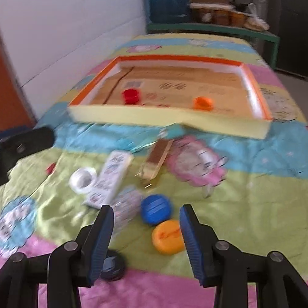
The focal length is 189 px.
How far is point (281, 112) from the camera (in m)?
0.271
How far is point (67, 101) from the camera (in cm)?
35.2
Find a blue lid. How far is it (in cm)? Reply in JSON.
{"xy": [156, 209], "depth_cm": 17.1}
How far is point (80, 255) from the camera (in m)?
0.073
